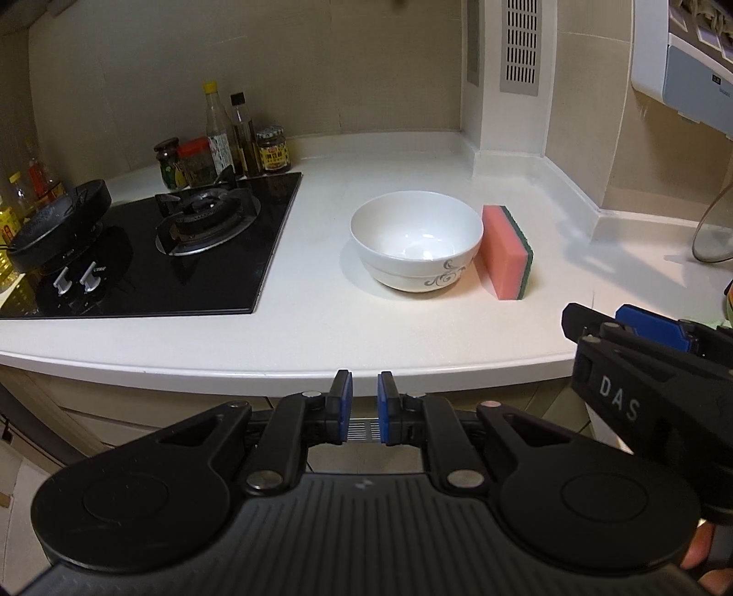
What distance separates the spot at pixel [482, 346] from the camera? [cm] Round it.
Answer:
About 35 centimetres.
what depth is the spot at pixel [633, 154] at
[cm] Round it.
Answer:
About 37 centimetres.
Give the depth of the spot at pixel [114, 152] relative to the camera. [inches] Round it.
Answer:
About 28 inches.
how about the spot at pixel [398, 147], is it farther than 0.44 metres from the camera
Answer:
Yep.
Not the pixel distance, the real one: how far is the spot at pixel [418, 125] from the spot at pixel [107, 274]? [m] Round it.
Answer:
About 0.73 metres.
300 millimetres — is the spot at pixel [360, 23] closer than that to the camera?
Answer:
Nope.
